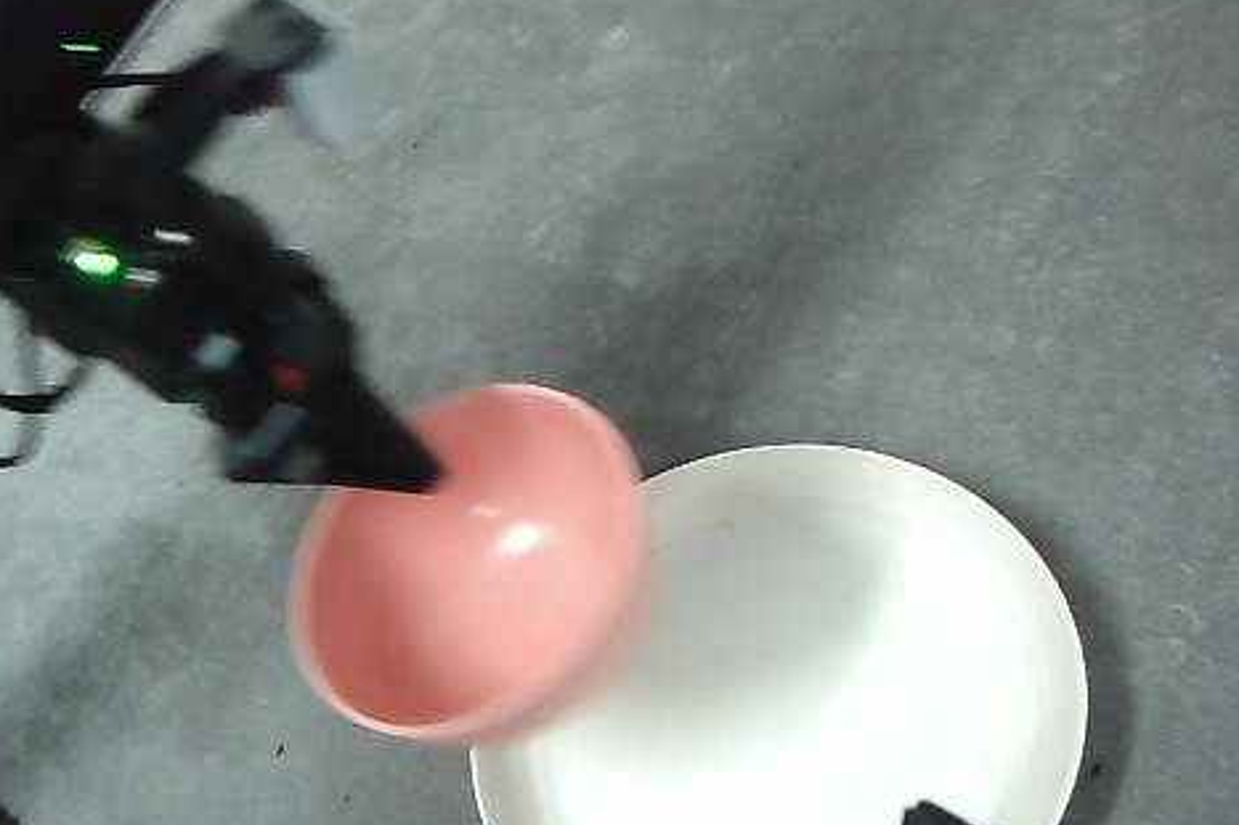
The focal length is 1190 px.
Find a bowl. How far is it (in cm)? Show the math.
Pixel: (465, 603)
Opposite edges: (326, 700), (626, 438)
Span in the image = √((626 − 326)² + (700 − 438)²) = 398 px
Physical span ≈ 13.1 cm
Depth = focal length × physical span / span in the image = 1190 × 13.1 / 398 = 39.2 cm
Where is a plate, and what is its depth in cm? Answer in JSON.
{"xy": [783, 717], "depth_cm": 40.8}
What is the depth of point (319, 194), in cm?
69.4
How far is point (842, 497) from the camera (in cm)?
43.3
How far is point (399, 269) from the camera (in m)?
0.628
